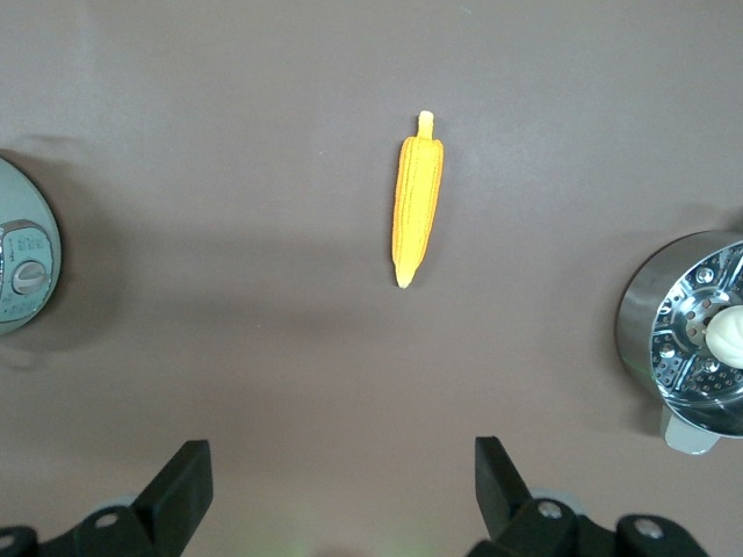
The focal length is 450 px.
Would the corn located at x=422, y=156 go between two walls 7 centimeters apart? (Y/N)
Y

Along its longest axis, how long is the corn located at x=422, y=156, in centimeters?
20.9 centimeters

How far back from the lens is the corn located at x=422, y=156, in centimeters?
51.1 centimeters

